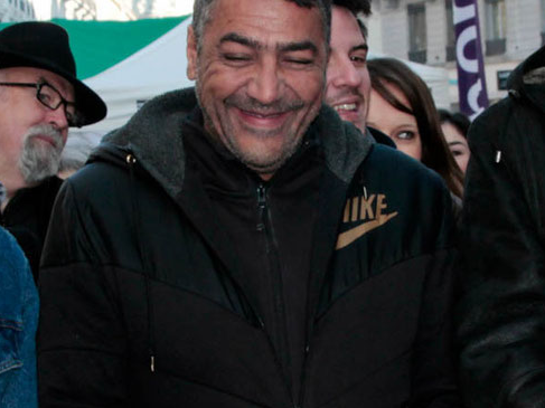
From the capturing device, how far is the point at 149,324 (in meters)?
2.68

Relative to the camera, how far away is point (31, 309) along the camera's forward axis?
9.25 ft

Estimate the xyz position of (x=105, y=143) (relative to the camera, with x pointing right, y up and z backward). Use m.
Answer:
(-0.42, 0.15, -2.83)

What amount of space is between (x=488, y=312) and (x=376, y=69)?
267cm

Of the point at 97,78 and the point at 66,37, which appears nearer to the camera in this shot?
the point at 66,37

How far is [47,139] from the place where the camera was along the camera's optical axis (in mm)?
4582

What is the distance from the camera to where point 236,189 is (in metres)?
2.73

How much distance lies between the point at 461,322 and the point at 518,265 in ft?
0.68

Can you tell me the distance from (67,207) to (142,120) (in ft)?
0.96

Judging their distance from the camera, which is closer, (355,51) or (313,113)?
(313,113)

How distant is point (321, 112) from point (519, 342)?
82cm

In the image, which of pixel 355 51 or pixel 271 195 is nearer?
pixel 271 195

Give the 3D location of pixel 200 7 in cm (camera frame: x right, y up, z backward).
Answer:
(-18, 51, -286)

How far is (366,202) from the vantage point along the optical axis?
9.20 feet

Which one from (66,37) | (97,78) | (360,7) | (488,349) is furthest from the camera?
(97,78)

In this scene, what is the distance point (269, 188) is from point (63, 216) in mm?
506

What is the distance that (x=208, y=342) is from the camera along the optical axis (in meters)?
2.64

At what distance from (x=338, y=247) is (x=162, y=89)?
572 cm

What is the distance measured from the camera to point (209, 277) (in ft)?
8.73

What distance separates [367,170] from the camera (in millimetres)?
2879

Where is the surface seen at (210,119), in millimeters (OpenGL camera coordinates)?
(-156, 216, -2836)

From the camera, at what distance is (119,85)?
833 centimetres

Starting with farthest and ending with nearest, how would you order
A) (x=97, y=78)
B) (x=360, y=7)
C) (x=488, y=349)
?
(x=97, y=78)
(x=360, y=7)
(x=488, y=349)
